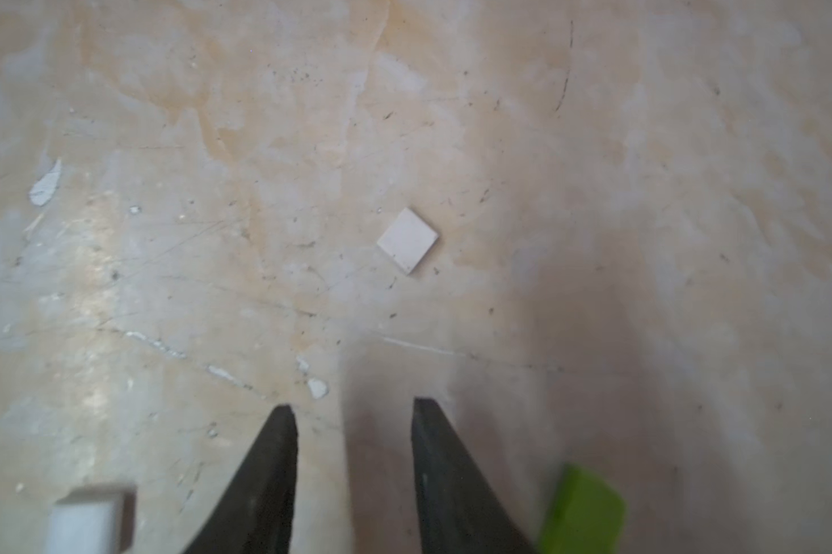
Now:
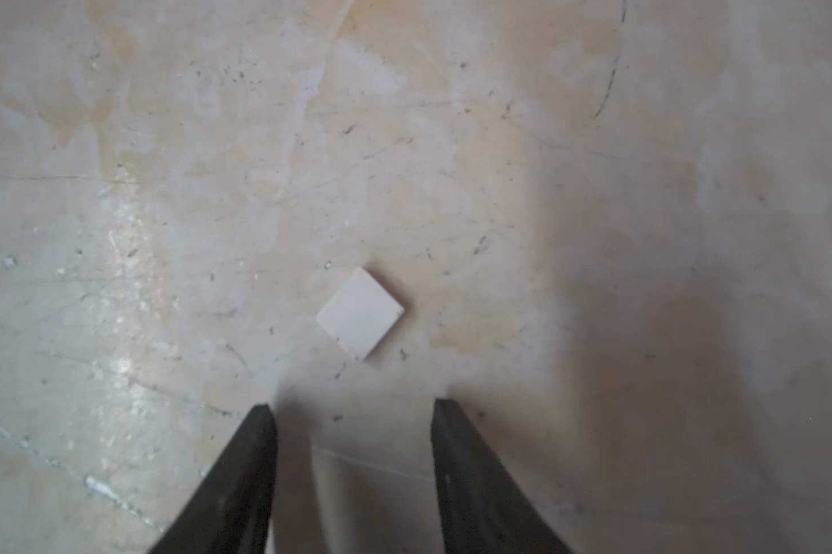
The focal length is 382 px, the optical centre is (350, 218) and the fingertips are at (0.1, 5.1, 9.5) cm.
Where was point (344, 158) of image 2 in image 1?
[385, 136]
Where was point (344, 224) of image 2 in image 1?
[389, 182]
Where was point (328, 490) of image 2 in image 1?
[389, 365]
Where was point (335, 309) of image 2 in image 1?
[390, 236]
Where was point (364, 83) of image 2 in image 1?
[396, 83]
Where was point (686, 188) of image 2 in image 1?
[617, 158]
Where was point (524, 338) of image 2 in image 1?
[517, 258]
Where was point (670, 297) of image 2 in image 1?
[610, 229]
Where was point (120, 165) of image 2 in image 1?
[218, 138]
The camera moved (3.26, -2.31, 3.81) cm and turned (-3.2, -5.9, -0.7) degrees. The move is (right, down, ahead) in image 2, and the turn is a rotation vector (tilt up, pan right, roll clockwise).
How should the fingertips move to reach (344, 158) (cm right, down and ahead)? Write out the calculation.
In image 1: (385, 136)
Lens distortion: small
With the camera's turn undone = (385, 136) rotated by (3.2, 5.9, 0.7) degrees = (427, 113)
Shift in x = 427 - 344 = 83 px
Pixels from centre = 427 - 350 = 77 px
Depth = (focal length * move right - pixels from centre * move ahead) / shift = (382 * 3.26 - 77 * 3.81) / 83 = (1245.32 - 293.37) / 83 = 951.95 / 83 = 11.5 cm
Right of the camera = (x - centre x) * depth / focal length = (344 - 350) * 11.5 / 382 = -0.2 cm
Down from the camera = (y - centre y) * depth / focal length = (158 - 218) * 11.5 / 382 = -1.8 cm
From the fingertips = (right, down, depth) - fingertips = (-0.2, -1.8, 11.5) - (0.1, 5.1, 9.5) = (-0.3, -6.9, 2.0) cm
Between the fingers? no
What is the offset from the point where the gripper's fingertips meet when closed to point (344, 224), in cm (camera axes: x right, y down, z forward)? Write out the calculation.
In image 1: (389, 182)
Lens distortion: small
With the camera's turn undone = (389, 182) rotated by (3.2, 5.9, 0.7) degrees = (430, 160)
Shift in x = 430 - 344 = 86 px
Pixels from centre = 430 - 350 = 80 px
Depth = (focal length * move right - pixels from centre * move ahead) / shift = (382 * 3.26 - 80 * 3.81) / 86 = (1245.32 - 304.8) / 86 = 940.52 / 86 = 10.9 cm
Right of the camera = (x - centre x) * depth / focal length = (344 - 350) * 10.9 / 382 = -0.2 cm
Down from the camera = (y - centre y) * depth / focal length = (224 - 218) * 10.9 / 382 = 0.2 cm
From the fingertips = (right, down, depth) - fingertips = (-0.2, 0.2, 10.9) - (0.1, 5.1, 9.5) = (-0.3, -4.9, 1.4) cm
Between the fingers? no
